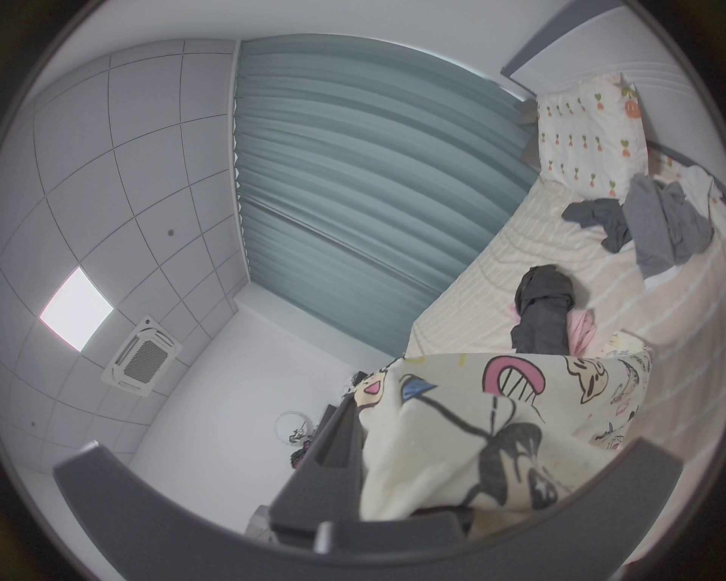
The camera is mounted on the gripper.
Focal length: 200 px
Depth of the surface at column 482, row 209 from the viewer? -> around 1241 millimeters
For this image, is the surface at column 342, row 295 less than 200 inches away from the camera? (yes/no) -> yes
